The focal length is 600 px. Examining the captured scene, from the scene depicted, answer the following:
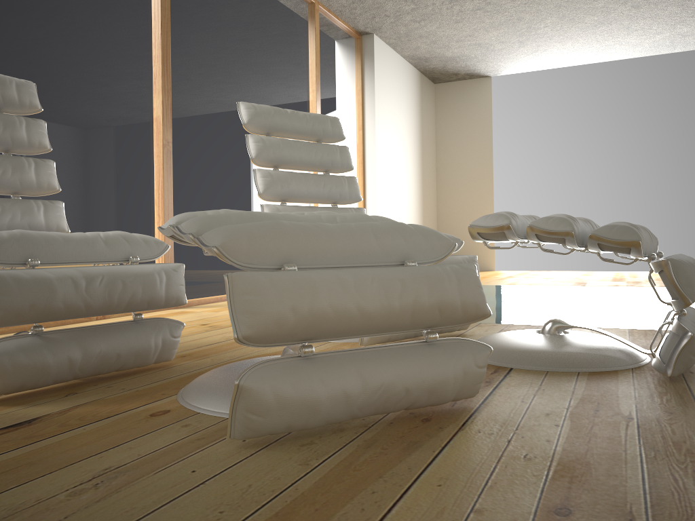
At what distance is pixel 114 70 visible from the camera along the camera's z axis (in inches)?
122

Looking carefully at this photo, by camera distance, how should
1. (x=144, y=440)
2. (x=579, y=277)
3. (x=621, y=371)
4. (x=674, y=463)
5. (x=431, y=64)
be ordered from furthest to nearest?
1. (x=431, y=64)
2. (x=579, y=277)
3. (x=621, y=371)
4. (x=144, y=440)
5. (x=674, y=463)

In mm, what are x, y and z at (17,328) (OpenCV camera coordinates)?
(-1401, 367, 2558)

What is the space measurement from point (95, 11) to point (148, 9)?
396 millimetres

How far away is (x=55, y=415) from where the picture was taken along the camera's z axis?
1252 millimetres

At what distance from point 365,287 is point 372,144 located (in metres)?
4.99

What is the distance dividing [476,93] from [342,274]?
23.0 feet

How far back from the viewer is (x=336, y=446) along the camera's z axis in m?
1.03

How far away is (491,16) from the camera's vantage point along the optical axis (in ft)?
18.3

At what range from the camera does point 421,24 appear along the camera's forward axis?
5734mm

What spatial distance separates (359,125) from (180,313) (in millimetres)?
3348

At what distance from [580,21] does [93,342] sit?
5613 millimetres

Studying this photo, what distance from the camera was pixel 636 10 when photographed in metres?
5.48

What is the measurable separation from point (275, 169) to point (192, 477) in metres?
1.81

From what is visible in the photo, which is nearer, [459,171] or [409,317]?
[409,317]

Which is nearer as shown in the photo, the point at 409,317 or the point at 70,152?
the point at 409,317

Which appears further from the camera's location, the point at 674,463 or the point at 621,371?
the point at 621,371

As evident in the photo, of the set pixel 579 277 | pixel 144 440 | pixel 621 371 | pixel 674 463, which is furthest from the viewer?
pixel 579 277

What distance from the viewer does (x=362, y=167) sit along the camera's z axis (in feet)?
19.6

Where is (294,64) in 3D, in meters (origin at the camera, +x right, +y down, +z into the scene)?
(-0.43, -1.42, 4.80)

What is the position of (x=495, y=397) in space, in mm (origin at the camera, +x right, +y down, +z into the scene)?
(328, 345, 1337)

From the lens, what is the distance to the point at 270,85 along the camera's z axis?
4.47 m

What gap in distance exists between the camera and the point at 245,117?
2537 millimetres
